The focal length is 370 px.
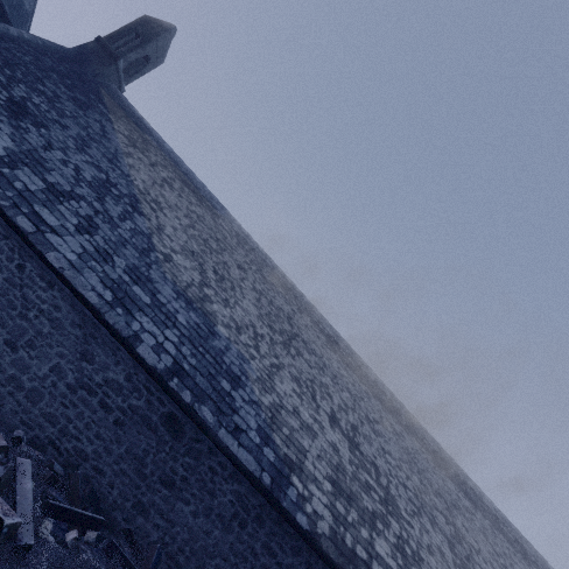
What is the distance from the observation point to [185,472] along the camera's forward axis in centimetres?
761

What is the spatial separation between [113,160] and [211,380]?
7654 mm

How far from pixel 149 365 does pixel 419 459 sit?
12113mm

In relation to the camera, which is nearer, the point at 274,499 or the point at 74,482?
the point at 74,482

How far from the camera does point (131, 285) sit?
336 inches

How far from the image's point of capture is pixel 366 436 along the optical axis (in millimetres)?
12800

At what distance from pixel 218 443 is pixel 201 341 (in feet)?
8.18

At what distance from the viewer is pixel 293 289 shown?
52.2ft

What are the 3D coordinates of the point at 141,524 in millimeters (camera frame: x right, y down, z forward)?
(-2811, 4661, 7188)

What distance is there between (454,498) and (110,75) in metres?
21.7

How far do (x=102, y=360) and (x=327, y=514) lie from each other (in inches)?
243

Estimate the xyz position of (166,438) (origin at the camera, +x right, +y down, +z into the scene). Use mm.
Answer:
(-2464, 3171, 7585)

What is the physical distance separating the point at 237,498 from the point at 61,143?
32.9 ft

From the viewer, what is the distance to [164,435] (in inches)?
299

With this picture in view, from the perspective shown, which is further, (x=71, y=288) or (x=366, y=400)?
(x=366, y=400)

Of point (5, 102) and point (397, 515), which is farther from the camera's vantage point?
point (397, 515)

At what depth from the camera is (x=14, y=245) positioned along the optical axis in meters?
7.21

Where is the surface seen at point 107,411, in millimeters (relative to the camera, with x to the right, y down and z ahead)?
(-3575, 2538, 7303)

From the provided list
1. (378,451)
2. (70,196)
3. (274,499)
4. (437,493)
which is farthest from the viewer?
(437,493)

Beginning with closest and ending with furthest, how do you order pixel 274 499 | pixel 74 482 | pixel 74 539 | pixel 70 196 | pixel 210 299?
pixel 74 539
pixel 74 482
pixel 274 499
pixel 70 196
pixel 210 299

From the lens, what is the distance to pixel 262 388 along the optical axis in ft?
32.5

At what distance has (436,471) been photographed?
51.6 ft

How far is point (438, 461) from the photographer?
651 inches
